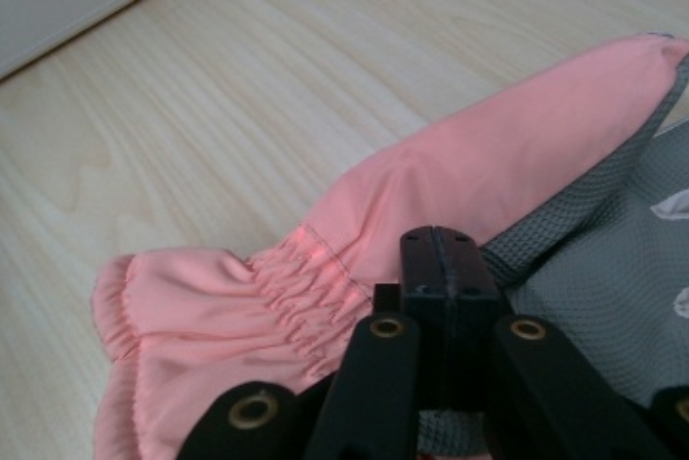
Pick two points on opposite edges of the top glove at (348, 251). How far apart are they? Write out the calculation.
Physical span ≈ 12.6 cm
Edge pixels: (112, 375), (674, 82)
Span in the image = √((674 − 112)² + (375 − 82)²) = 634 px
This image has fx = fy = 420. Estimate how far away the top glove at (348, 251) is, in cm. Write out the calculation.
Depth = focal length × physical span / span in the image = 420 × 12.6 / 634 = 8.3 cm
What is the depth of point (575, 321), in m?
0.10
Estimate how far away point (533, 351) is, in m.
0.06
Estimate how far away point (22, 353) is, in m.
0.15
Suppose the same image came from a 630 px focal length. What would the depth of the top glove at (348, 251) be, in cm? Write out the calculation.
Depth = focal length × physical span / span in the image = 630 × 12.6 / 634 = 12.5 cm
